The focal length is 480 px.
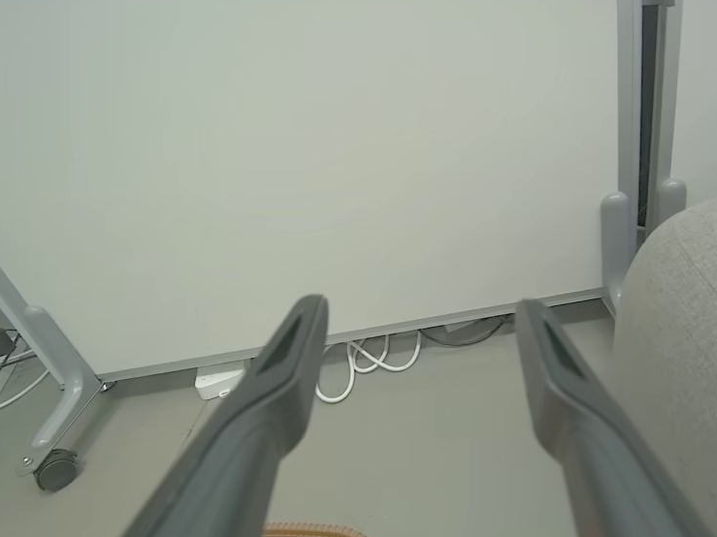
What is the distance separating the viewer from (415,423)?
2.312 feet

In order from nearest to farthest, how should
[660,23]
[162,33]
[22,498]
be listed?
[660,23] < [162,33] < [22,498]

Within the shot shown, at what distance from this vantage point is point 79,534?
0.717m

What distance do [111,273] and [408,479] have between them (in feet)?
1.838

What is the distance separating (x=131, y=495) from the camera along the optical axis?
0.750 meters

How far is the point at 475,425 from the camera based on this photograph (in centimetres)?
66.7

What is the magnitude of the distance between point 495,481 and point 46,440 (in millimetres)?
714

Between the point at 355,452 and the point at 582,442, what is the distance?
0.674 metres

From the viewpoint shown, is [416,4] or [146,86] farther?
[146,86]

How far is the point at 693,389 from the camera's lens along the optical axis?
0.929 feet

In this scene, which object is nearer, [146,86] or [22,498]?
[146,86]

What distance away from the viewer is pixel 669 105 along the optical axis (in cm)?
57.1

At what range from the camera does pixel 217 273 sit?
779mm

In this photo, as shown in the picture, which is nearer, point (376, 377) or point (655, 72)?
point (655, 72)

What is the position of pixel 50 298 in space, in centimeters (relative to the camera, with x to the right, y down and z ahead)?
(-50.4, 5.0, 84.2)

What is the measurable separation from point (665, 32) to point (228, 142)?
22.39 inches

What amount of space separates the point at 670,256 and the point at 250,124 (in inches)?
20.52

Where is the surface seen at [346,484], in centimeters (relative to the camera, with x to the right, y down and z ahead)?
(-1.7, 29.9, 65.1)

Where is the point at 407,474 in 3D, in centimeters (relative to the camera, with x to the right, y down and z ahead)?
(6.6, 28.1, 63.1)

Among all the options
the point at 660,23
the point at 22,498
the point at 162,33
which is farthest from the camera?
the point at 22,498

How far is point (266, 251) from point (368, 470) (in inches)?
13.99

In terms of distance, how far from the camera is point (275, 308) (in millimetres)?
800

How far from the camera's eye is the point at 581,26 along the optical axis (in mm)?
537
